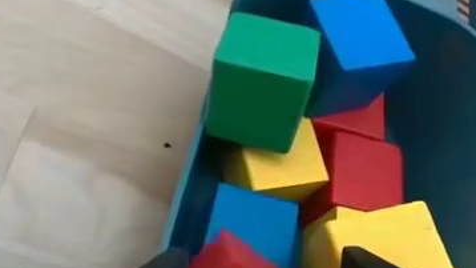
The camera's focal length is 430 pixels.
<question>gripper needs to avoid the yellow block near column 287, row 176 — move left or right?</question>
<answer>Left</answer>
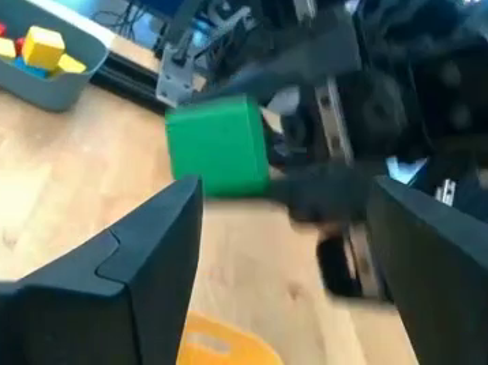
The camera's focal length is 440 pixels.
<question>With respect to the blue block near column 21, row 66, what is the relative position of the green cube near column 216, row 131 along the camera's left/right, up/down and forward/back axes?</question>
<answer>Right by 216 millimetres, down by 62 millimetres, back by 289 millimetres</answer>
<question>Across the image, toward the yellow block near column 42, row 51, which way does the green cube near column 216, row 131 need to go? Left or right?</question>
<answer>Left</answer>
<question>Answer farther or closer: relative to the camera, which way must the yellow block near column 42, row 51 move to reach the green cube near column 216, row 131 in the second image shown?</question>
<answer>Closer</answer>
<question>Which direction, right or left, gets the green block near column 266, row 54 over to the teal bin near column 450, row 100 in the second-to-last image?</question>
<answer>Right</answer>
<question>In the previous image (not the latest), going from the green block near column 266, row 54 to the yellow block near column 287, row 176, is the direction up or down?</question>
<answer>Down</answer>
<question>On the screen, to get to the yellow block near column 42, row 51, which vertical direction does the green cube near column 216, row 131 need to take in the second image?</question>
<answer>Up</answer>
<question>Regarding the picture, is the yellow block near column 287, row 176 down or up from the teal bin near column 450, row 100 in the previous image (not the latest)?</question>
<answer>Down</answer>
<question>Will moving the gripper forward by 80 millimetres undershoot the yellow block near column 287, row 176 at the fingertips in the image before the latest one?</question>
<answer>Nope</answer>
